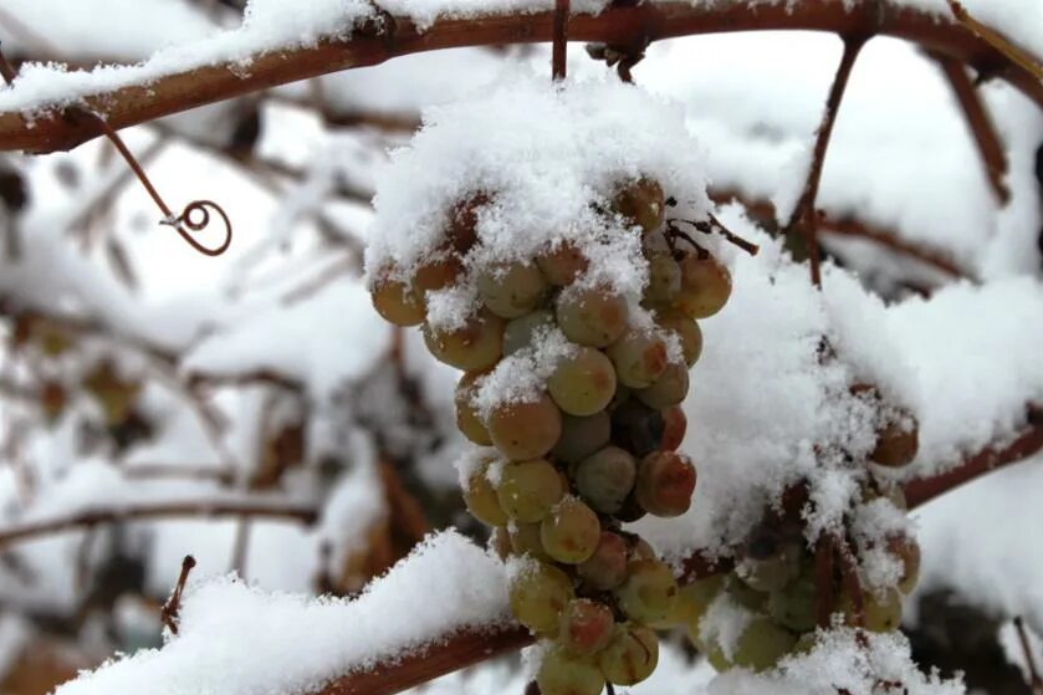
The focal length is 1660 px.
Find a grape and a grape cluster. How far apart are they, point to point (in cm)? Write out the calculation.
Grape: at (469, 343), depth: about 33.2 cm
Grape cluster: at (581, 441), depth: about 33.2 cm
Gap across the image: about 3.0 cm
Depth gap = 33.2 - 33.2 = 0.0 cm
Straight-line distance = sqrt(gap across the image^2 + depth gap^2) = sqrt(3.0^2 + 0.0^2) = 3.0 cm
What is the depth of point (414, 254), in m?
0.34
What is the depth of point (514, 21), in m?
0.35
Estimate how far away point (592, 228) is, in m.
0.33
